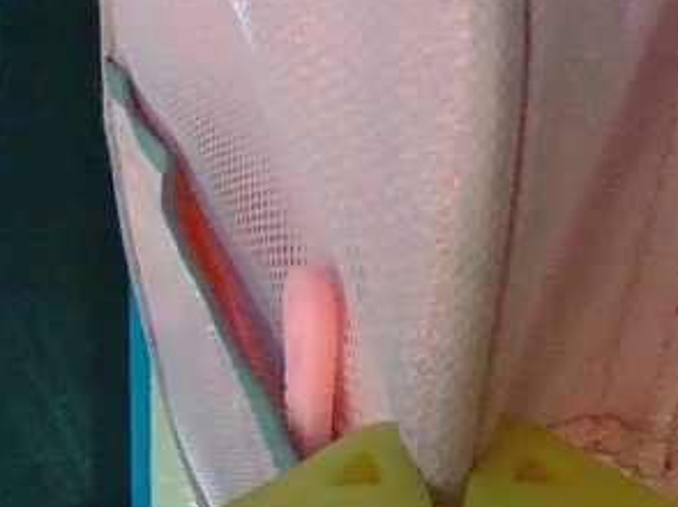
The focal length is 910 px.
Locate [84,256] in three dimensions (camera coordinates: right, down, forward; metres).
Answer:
(-0.191, 0.000, 0.715)

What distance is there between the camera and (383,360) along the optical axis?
88 millimetres

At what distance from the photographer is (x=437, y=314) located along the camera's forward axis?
8.1cm

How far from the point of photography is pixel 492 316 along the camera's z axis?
0.08 meters

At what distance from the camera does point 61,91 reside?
0.69 m

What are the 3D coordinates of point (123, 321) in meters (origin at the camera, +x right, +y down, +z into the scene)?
(-0.165, 0.050, 0.735)

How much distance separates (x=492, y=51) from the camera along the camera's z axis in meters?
0.07

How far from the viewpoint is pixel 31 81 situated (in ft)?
2.23

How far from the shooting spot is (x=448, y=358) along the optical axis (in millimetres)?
81

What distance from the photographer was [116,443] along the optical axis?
745 millimetres

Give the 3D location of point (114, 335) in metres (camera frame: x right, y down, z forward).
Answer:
(-0.172, 0.061, 0.734)

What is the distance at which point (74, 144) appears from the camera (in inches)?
27.59
